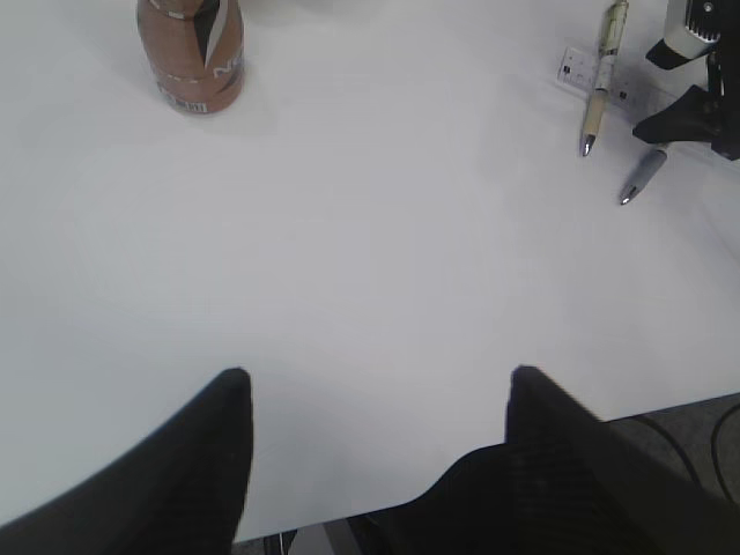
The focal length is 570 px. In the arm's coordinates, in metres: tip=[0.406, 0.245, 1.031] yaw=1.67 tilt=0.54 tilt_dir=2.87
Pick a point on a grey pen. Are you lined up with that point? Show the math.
Grey pen: pixel (653, 161)
Where the gripper would land: (290, 357)
Offset right in the image ≈ 0.287 m
Offset up in the image ≈ 0.155 m
Image right, in the arm's axes = (cos(yaw), sin(yaw)) = (cos(1.67), sin(1.67)) = (-0.099, 0.995)
Image up, in the arm's axes = (-sin(yaw), cos(yaw)) = (-0.995, -0.099)
Move = offset right × image right + offset up × image up = 0.287 × (-0.099, 0.995) + 0.155 × (-0.995, -0.099) = (-0.183, 0.270) m
Target = tip + move = (0.406, 0.245) + (-0.183, 0.270) = (0.223, 0.515) m
Distance to move = √((-0.183)² + 0.270²) = 0.326 m
Lined up (within 0.02 m)? 0.326 ≥ 0.02, so no
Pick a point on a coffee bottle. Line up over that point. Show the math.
Coffee bottle: pixel (193, 37)
Where the gripper would land: (290, 357)
Offset right in the image ≈ -0.061 m
Offset up in the image ≈ 0.168 m
Image right, in the arm's axes = (cos(yaw), sin(yaw)) = (cos(1.67), sin(1.67)) = (-0.099, 0.995)
Image up, in the arm's axes = (-sin(yaw), cos(yaw)) = (-0.995, -0.099)
Move = offset right × image right + offset up × image up = -0.061 × (-0.099, 0.995) + 0.168 × (-0.995, -0.099) = (-0.161, -0.077) m
Target = tip + move = (0.406, 0.245) + (-0.161, -0.077) = (0.245, 0.168) m
Distance to move = √((-0.161)² + (-0.077)²) = 0.178 m
Lined up already (within 0.02 m)? 0.178 ≥ 0.02, so no
